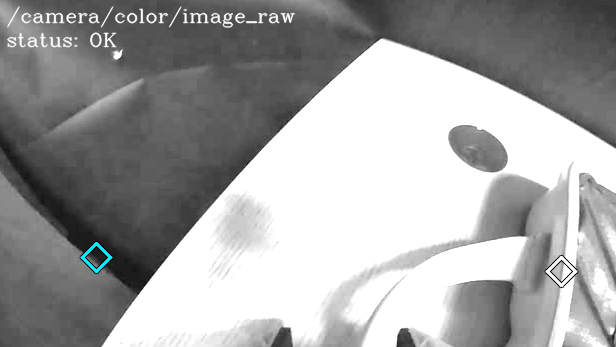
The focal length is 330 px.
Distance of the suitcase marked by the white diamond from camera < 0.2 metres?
Yep.
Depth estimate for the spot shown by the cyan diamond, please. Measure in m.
0.385 metres.
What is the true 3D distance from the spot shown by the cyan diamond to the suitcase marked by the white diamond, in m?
0.513 metres.
